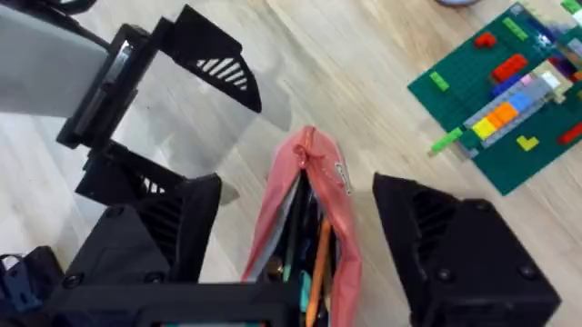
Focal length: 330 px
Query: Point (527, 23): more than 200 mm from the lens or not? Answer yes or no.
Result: Yes.
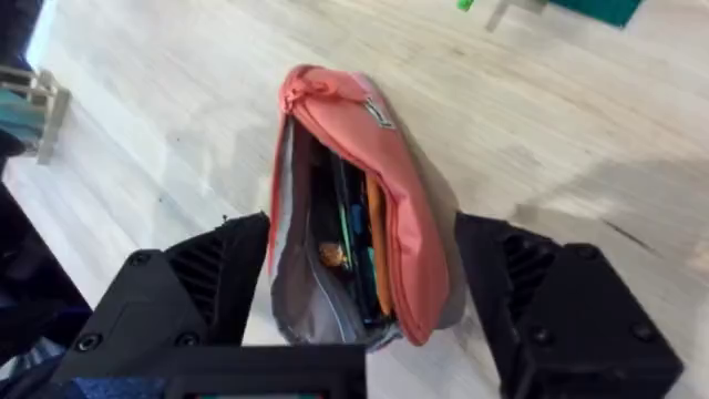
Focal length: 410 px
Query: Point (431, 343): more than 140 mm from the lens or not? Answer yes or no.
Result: Yes.
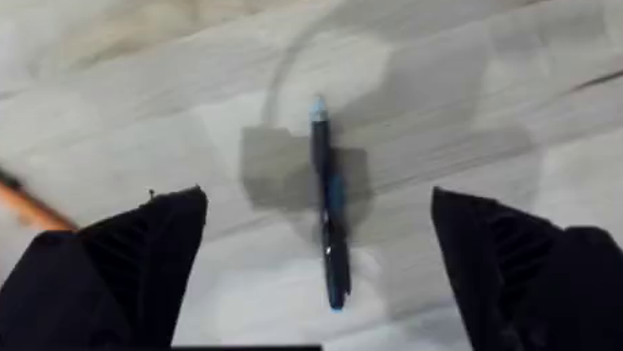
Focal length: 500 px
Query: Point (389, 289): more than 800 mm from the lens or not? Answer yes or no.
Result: No.
